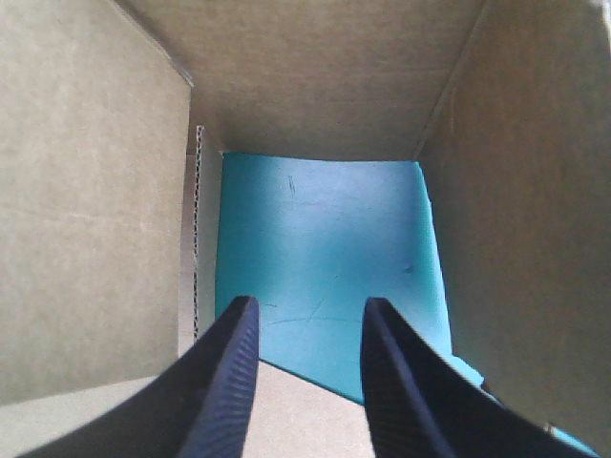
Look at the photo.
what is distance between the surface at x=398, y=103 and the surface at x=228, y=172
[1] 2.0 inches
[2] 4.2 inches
[2]
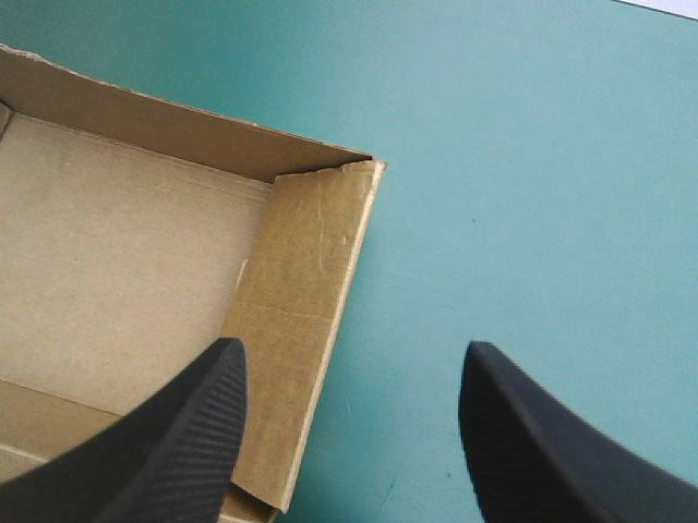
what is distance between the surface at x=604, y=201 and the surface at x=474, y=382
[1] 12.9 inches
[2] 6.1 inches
[1]
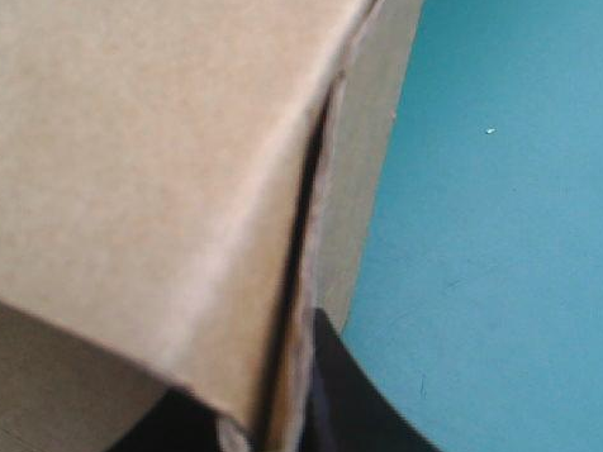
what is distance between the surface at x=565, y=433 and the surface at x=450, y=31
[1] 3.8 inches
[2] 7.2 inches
[2]
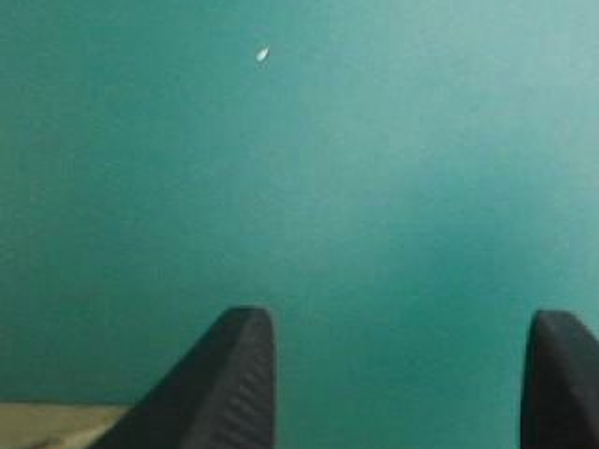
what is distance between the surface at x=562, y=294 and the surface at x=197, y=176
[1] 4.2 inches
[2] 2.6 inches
[1]
